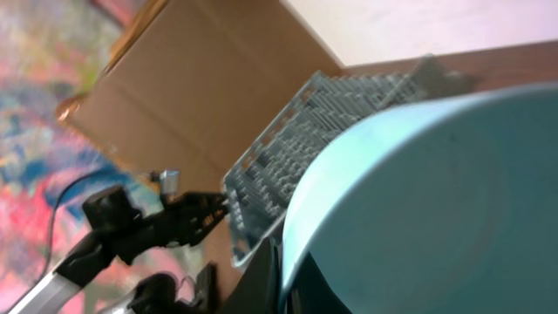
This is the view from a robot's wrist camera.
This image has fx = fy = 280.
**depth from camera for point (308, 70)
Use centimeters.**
Approximately 103.2 centimeters.

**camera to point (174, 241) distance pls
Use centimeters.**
Approximately 48.4 centimeters.

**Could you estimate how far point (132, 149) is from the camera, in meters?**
Approximately 1.006 meters.

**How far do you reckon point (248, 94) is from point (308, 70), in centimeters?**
Approximately 23.7 centimeters.

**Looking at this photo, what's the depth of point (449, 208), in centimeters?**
Approximately 12.6 centimeters.

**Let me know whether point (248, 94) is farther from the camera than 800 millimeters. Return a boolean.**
True

